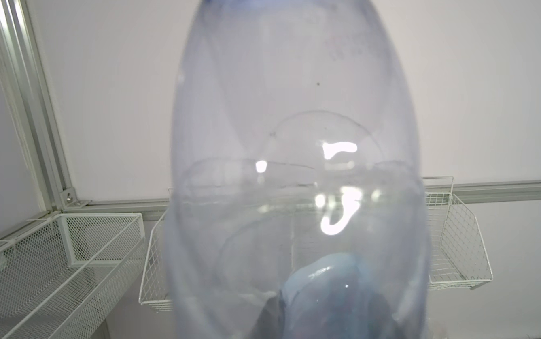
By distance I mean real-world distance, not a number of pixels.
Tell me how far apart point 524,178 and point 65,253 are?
92.8cm

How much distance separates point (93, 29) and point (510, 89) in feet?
2.505

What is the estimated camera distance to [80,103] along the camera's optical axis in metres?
0.557

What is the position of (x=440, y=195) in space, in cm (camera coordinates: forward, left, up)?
(51.3, -35.2, -5.1)

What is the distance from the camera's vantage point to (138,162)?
1.897ft

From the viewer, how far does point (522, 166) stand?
1.614 ft

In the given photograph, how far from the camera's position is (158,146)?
56.4 cm

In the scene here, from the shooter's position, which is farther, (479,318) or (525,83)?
(479,318)

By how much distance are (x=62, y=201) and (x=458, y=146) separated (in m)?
0.769

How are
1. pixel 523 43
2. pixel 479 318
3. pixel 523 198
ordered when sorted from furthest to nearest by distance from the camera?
pixel 479 318, pixel 523 198, pixel 523 43

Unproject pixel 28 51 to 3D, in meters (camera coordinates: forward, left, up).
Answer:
(0.528, 0.391, 0.184)

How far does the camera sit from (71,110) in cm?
56.3

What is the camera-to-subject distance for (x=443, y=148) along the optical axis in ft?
1.641

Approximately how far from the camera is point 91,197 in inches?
24.09

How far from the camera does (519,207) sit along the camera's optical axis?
52.2 cm

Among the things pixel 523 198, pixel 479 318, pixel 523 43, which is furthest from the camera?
pixel 479 318

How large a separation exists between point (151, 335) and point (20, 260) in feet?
1.028

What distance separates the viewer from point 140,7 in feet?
1.627

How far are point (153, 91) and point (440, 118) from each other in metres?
0.542

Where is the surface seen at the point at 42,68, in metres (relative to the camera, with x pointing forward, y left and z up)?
(0.545, 0.383, 0.164)

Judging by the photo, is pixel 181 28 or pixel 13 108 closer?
pixel 181 28

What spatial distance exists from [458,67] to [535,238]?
430 mm

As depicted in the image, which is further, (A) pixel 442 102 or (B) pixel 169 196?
(B) pixel 169 196
